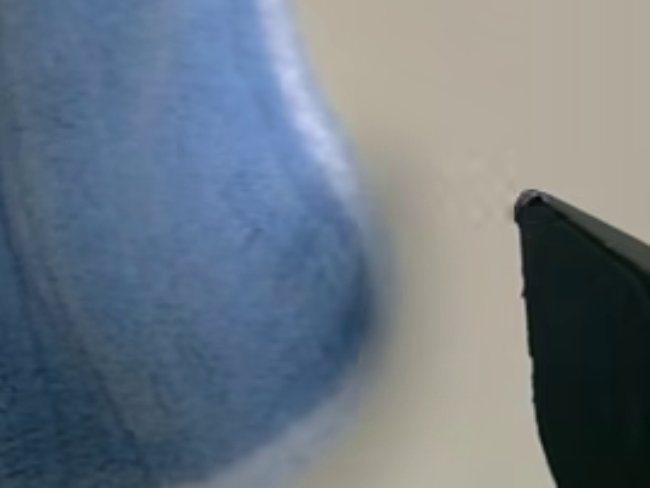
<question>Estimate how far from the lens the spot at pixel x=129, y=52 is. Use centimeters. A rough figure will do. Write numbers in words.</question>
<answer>sixteen centimetres</answer>
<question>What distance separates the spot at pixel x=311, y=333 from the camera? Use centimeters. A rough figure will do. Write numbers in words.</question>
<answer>seventeen centimetres</answer>
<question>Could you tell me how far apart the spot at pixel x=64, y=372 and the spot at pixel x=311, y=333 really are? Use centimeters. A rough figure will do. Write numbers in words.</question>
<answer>four centimetres</answer>
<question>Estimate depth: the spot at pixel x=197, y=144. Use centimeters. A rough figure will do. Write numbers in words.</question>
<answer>sixteen centimetres</answer>
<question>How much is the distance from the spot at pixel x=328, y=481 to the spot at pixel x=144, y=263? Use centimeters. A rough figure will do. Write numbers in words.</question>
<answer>five centimetres</answer>
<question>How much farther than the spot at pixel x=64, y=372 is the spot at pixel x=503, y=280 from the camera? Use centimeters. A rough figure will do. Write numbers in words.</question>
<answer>three centimetres</answer>
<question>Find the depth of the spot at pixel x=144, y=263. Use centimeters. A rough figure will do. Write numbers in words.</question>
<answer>sixteen centimetres</answer>
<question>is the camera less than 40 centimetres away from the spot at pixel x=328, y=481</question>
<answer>yes</answer>
